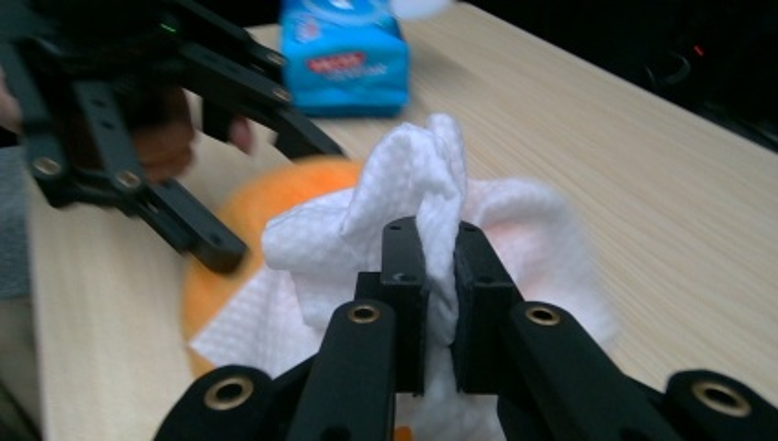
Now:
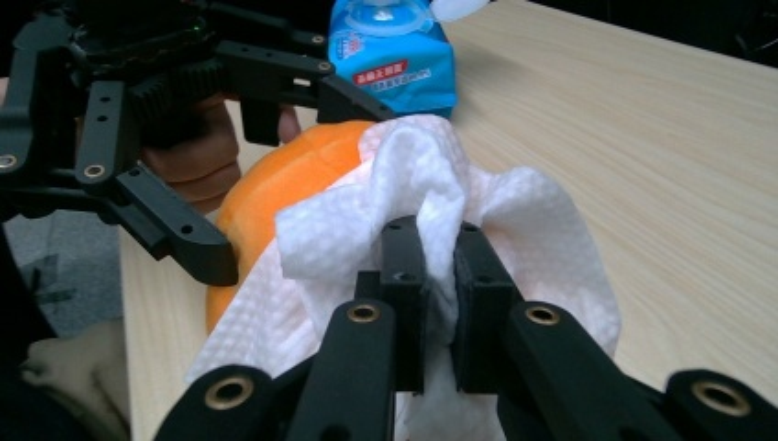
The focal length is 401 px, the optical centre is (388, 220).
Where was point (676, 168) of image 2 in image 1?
[596, 185]
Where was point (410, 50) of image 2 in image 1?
[367, 43]
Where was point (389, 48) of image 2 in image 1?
[347, 38]
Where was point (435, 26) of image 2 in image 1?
[393, 22]
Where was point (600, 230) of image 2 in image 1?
hidden
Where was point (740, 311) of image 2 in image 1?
[636, 314]
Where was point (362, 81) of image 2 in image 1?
[317, 67]
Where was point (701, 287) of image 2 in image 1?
[609, 292]
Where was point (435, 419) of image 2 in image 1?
moved
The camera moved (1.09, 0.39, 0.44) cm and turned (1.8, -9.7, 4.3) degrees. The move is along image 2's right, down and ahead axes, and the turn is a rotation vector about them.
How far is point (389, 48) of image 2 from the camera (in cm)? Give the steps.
In image 1: (347, 38)
Lens distortion: small
With the camera's turn undone = (347, 38) rotated by (-1.8, 9.7, -4.3) degrees = (402, 55)
Parallax in x = 402 - 389 = 13 px
Pixels from centre = 402 - 388 = 14 px
Depth = (focal length × move right - pixels from centre × move ahead) / parallax = (401 × 1.09 - 14 × 0.44) / 13 = (437.09 - 6.16) / 13 = 430.93 / 13 = 33.1 cm
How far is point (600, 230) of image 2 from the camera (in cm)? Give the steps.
In image 1: hidden, so can't triangulate
Depth ≈ 25.7 cm
